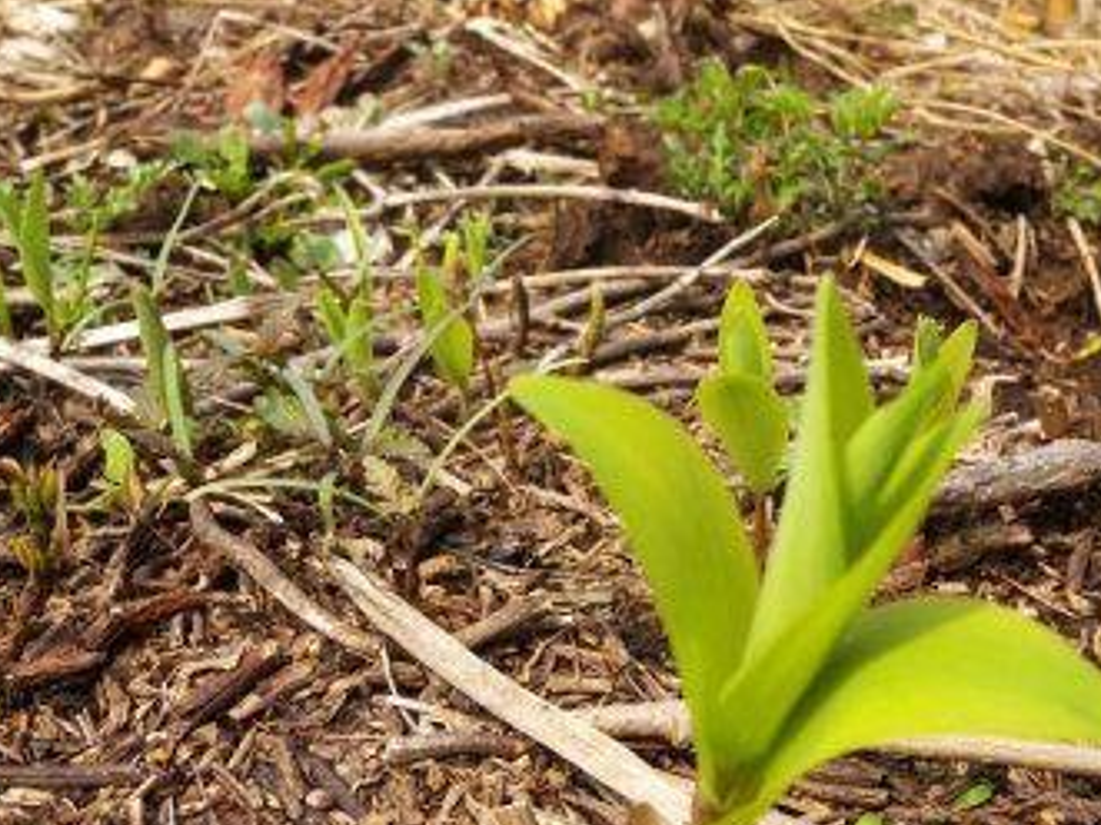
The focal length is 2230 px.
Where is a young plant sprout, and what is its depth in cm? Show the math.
Location: (819, 590)
Endpoints: (553, 377), (1019, 736)
Size in pixels = sqrt((1019 - 553)^2 + (736 - 377)^2) = 588 px
True size ≈ 11.4 cm
Distance = focal length * true size / size in pixels = 2230 * 11.4 / 588 = 43.2 cm
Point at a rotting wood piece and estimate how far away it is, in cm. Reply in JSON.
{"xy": [646, 786], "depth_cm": 53.9}
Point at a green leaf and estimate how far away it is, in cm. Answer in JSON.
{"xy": [936, 693], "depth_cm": 41.2}
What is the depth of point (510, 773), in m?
0.557
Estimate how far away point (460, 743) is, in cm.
55.9
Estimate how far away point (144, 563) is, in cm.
61.4
